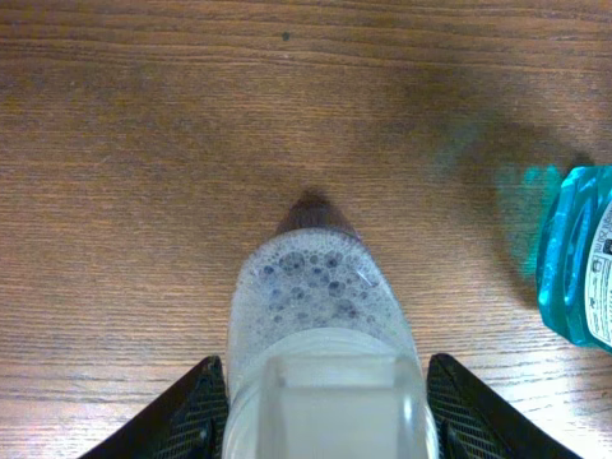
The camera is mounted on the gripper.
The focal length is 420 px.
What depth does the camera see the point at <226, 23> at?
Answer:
The camera is 0.191 m from the point at <226, 23>.
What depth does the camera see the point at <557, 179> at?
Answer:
The camera is 0.186 m from the point at <557, 179>.
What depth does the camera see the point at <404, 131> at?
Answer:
The camera is 0.190 m from the point at <404, 131>.
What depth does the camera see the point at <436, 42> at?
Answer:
The camera is 0.184 m from the point at <436, 42>.
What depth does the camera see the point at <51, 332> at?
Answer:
The camera is 0.214 m from the point at <51, 332>.
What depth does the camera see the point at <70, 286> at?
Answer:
The camera is 0.211 m from the point at <70, 286>.
